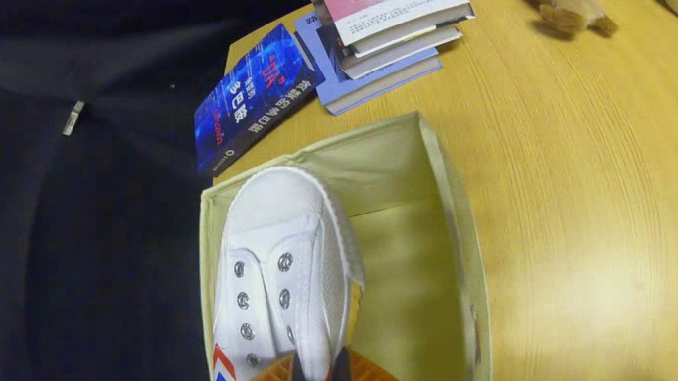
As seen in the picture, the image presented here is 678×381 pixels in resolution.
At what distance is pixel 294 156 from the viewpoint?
219 mm

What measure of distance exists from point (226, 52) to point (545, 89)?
770 millimetres

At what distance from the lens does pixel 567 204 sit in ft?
0.879

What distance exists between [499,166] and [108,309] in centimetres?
86.8

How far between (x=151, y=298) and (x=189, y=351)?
8.04 inches

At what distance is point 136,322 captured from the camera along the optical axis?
0.635m

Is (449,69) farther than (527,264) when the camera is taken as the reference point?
Yes

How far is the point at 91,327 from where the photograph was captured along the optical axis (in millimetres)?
537

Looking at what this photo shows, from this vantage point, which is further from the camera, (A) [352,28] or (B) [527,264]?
(A) [352,28]

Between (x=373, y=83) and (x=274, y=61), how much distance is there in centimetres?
16.4

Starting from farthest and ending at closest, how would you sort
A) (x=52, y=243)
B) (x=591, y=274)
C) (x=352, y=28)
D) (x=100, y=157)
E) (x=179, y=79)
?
1. (x=179, y=79)
2. (x=100, y=157)
3. (x=52, y=243)
4. (x=352, y=28)
5. (x=591, y=274)

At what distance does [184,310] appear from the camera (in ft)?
2.454

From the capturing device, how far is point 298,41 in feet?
1.590

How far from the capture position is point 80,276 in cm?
56.6

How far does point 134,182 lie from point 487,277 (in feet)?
2.811

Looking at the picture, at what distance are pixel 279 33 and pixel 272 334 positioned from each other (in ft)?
1.665

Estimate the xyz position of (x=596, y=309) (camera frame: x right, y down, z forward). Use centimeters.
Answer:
(25.2, 11.8, 21.5)

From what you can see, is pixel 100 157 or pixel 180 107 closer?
pixel 100 157

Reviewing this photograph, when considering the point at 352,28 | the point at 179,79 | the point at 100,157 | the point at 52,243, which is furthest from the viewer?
the point at 179,79

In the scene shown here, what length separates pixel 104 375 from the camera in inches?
19.75

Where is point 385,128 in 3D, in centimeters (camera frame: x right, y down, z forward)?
(2.8, -4.4, 19.3)

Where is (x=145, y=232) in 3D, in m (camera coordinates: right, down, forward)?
(-0.515, 0.114, 0.741)

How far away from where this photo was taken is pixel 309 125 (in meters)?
0.470
